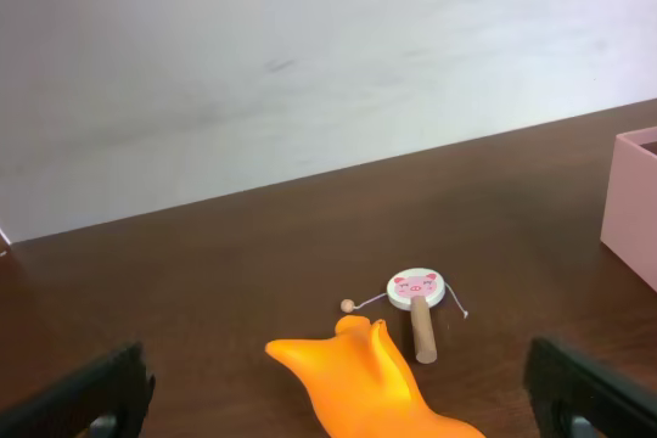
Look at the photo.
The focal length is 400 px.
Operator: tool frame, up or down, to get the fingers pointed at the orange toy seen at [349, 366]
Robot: down
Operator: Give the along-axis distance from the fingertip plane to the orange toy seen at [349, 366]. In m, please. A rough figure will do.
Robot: 0.10
